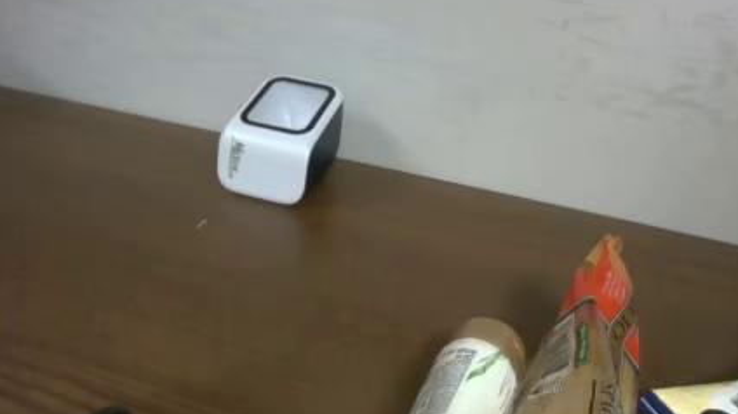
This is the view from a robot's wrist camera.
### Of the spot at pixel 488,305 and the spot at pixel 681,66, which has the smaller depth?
The spot at pixel 488,305 is closer to the camera.

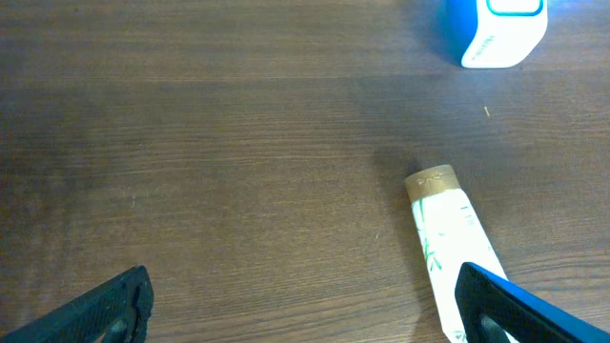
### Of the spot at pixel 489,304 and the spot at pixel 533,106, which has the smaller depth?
The spot at pixel 489,304 is closer to the camera.

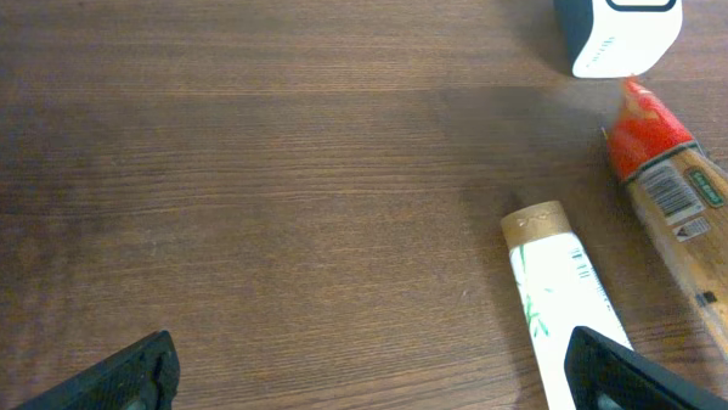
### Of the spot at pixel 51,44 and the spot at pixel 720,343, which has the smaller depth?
The spot at pixel 720,343 is closer to the camera.

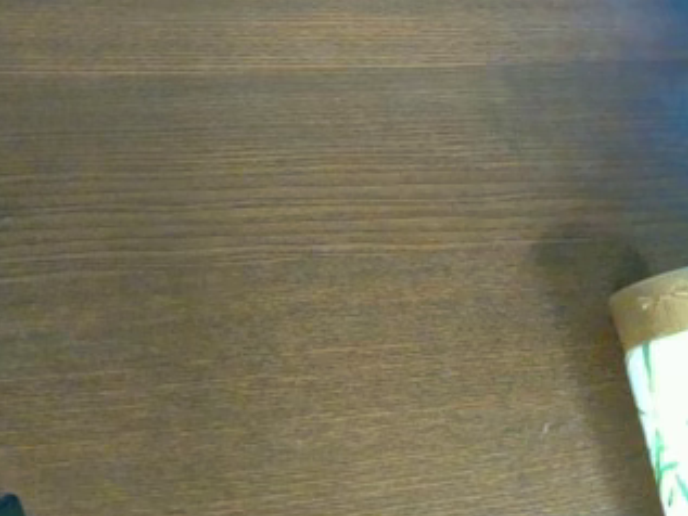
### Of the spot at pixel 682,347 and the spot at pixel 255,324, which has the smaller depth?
The spot at pixel 682,347 is closer to the camera.

